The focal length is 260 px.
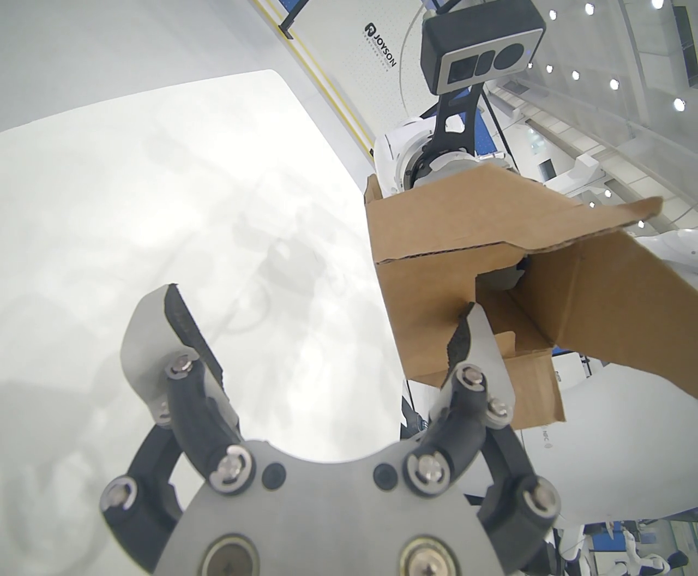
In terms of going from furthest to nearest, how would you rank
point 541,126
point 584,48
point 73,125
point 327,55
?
point 541,126, point 584,48, point 327,55, point 73,125

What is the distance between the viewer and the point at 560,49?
4.14 meters

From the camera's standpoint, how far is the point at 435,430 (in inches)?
2.79

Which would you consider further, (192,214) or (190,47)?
(190,47)

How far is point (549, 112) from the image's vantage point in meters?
4.82

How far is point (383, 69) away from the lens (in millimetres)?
2314

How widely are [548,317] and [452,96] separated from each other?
182 mm

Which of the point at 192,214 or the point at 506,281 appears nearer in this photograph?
the point at 506,281

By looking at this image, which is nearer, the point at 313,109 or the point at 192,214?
the point at 192,214

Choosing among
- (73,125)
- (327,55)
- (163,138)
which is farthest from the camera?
(327,55)

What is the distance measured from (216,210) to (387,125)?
2960mm

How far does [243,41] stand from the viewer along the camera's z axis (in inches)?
67.08

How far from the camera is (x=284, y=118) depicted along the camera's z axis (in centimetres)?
50.1

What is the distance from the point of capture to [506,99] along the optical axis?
5.09 m

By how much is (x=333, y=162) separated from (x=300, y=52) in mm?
2657

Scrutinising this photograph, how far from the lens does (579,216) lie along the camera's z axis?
0.284 ft

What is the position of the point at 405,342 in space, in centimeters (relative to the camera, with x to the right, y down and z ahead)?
(3.7, 2.6, 13.4)

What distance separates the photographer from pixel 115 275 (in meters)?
0.20

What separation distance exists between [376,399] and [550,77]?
747.2cm

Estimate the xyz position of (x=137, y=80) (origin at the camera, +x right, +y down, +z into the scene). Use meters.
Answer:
(-0.798, -0.862, 0.976)

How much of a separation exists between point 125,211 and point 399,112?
117.89 inches

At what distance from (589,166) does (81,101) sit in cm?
647.9

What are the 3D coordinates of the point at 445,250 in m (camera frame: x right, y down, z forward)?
(0.041, -0.016, 0.095)
